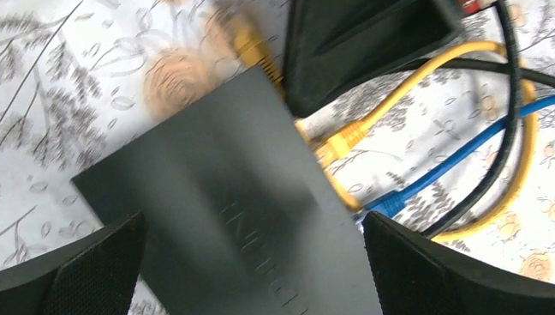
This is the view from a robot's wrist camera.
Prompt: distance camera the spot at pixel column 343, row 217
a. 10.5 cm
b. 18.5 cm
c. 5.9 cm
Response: b

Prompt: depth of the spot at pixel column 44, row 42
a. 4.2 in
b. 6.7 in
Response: b

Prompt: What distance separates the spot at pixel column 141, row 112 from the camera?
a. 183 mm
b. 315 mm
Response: a

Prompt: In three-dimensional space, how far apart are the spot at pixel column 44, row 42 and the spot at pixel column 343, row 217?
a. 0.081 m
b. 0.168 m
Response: b

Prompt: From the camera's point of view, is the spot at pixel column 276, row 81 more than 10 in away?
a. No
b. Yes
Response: a

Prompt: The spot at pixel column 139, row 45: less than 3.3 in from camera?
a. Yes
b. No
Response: b

